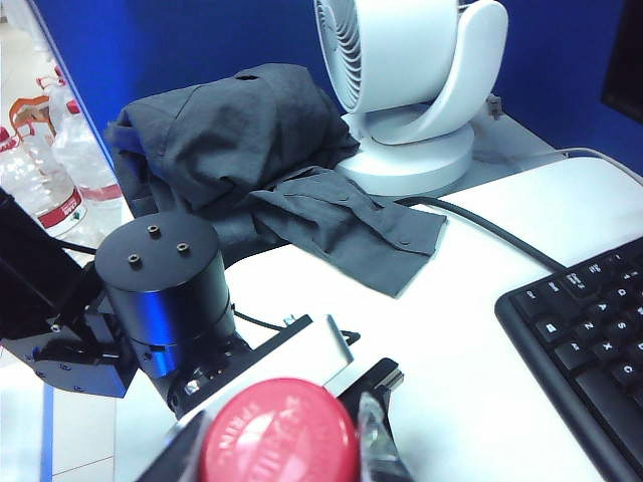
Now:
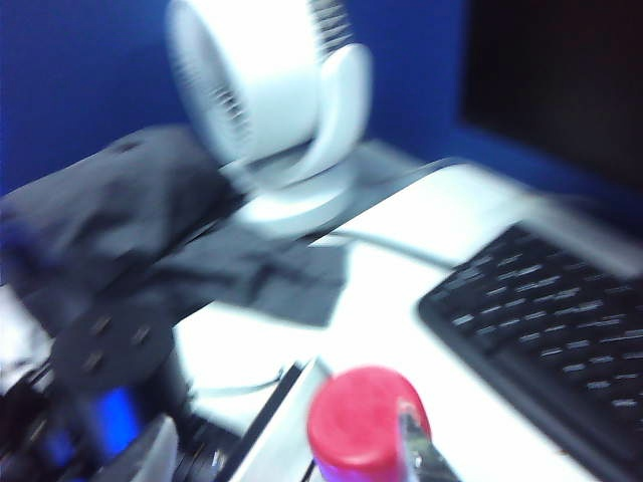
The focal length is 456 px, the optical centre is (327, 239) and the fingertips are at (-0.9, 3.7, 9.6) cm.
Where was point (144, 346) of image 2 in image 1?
[182, 259]
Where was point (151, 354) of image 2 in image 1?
[186, 268]
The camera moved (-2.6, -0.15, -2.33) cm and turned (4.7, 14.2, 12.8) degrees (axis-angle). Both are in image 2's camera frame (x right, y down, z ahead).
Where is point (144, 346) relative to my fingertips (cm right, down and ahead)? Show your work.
Same point in image 1: (182, 259)
Lens distortion: small
Without the rotation = (182, 259) rotated by (-4.7, -14.2, -12.8) degrees = (56, 351)
Shift in x = 56 − 144 = -88 px
Pixels from centre = 56 − 327 = -271 px
Depth = (focal length × move right − pixels from centre × move ahead) ÷ shift = (456 × (-2.6) − (-271) × (-2.33)) ÷ (-88) = (-1185.6 − 631.43) ÷ (-88) = -1817.03 ÷ (-88) = 20.6 cm
Right of the camera = (x − centre x) × depth ÷ focal length = (144 − 327) × 20.6 ÷ 456 = -8.3 cm
Down from the camera = (y − centre y) × depth ÷ focal length = (346 − 239) × 20.6 ÷ 456 = 4.8 cm
Offset = (right, down, depth) − fingertips = (-8.3, 4.8, 20.6) − (-0.9, 3.7, 9.6) = (-7.4, 1.1, 11.0) cm
Would the fingertips close on that exact spot? no
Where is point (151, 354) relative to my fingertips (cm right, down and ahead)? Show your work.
Same point in image 1: (186, 268)
Lens distortion: small
Without the rotation = (186, 268) rotated by (-4.7, -14.2, -12.8) degrees = (63, 360)
Shift in x = 63 − 151 = -88 px
Pixels from centre = 63 − 327 = -264 px
Depth = (focal length × move right − pixels from centre × move ahead) ÷ shift = (456 × (-2.6) − (-264) × (-2.33)) ÷ (-88) = (-1185.6 − 615.12) ÷ (-88) = -1800.72 ÷ (-88) = 20.5 cm
Right of the camera = (x − centre x) × depth ÷ focal length = (151 − 327) × 20.5 ÷ 456 = -7.9 cm
Down from the camera = (y − centre y) × depth ÷ focal length = (354 − 239) × 20.5 ÷ 456 = 5.2 cm
Offset = (right, down, depth) − fingertips = (-7.9, 5.2, 20.5) − (-0.9, 3.7, 9.6) = (-7.0, 1.5, 10.9) cm
Would the fingertips close on that exact spot? no
